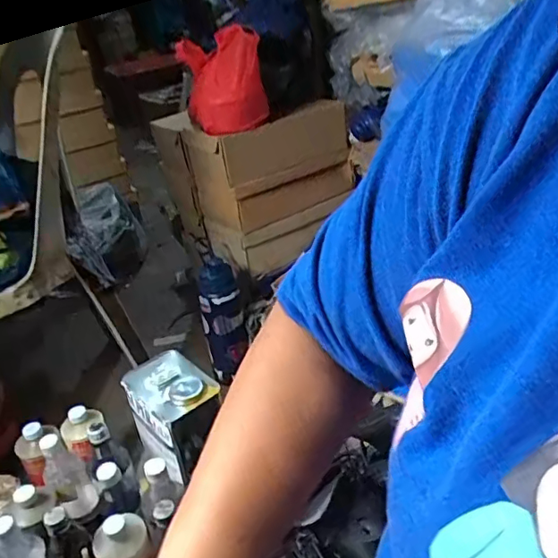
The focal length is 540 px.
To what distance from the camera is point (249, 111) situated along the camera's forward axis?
1.037 metres

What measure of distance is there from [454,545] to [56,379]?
1.448 m

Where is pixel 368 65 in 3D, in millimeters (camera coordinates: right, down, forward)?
(191, -454, 1148)

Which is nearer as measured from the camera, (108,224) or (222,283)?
(222,283)

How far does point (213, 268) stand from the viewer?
3.566ft

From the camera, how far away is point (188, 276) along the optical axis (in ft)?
5.290

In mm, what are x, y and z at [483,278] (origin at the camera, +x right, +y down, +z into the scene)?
(78, 0, 206)

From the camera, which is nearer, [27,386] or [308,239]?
[308,239]

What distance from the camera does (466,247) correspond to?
0.689 ft

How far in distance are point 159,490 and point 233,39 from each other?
0.807m

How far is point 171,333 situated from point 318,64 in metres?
0.768

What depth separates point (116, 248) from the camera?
171.7 centimetres

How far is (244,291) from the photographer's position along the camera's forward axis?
114.1 centimetres

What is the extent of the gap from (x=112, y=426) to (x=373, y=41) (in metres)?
1.011

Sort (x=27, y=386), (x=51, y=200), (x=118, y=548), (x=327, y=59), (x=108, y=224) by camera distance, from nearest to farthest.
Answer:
(x=118, y=548) → (x=51, y=200) → (x=327, y=59) → (x=27, y=386) → (x=108, y=224)

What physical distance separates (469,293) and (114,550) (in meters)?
0.698

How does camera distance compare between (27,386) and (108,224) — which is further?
(108,224)

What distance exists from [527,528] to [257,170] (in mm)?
980

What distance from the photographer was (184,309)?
1.499 metres

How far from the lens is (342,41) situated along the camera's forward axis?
1175 millimetres

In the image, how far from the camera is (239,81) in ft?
3.354

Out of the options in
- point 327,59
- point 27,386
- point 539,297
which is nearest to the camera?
point 539,297

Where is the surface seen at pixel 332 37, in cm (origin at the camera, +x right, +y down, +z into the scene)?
(11.7, -53.0, 118.2)
